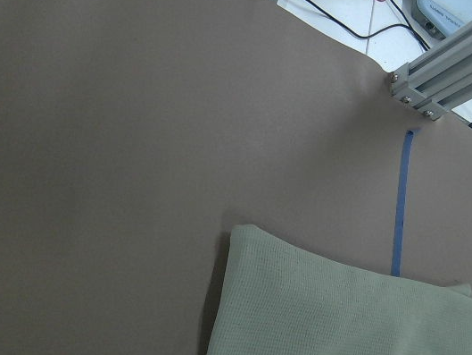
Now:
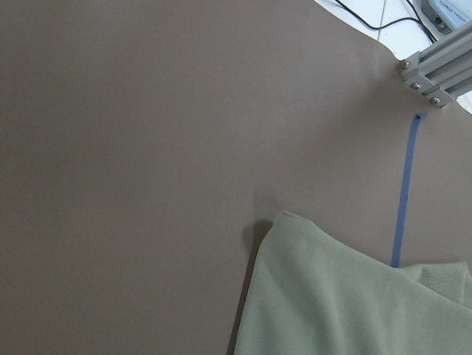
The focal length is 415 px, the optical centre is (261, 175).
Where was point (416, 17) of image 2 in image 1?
[406, 23]
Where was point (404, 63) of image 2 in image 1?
[393, 75]
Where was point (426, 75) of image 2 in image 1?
[417, 88]
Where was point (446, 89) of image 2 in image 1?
[439, 102]
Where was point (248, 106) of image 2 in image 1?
[222, 134]
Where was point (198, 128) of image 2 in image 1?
[166, 162]
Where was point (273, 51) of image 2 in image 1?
[249, 71]
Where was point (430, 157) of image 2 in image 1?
[426, 175]
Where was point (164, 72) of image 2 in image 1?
[126, 103]
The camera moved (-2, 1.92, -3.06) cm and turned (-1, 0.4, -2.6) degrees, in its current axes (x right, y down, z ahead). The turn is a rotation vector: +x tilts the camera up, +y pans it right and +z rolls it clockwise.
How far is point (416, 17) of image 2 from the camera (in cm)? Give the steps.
Match in image 1: (406, 23)
Lens distortion: small
Corrected for the turn = (406, 23) rotated by (1, -0.4, 2.6) degrees = (411, 22)
Disparity in x = 411 - 416 = -5 px, too small to triangulate
Estimated depth ≈ 71.9 cm
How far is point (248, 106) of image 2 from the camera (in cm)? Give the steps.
Match in image 1: (222, 134)
Lens distortion: small
Corrected for the turn = (222, 134) rotated by (1, -0.4, 2.6) degrees = (221, 125)
Disparity in x = 221 - 248 = -27 px
Pixels from centre = 221 - 261 = -40 px
Depth = (focal length × move right - pixels from centre × move ahead) / disparity = (415 × (-2) - (-40) × (-3.06)) / (-27) = (-830 - 122.4) / (-27) = -952.4 / (-27) = 35.3 cm
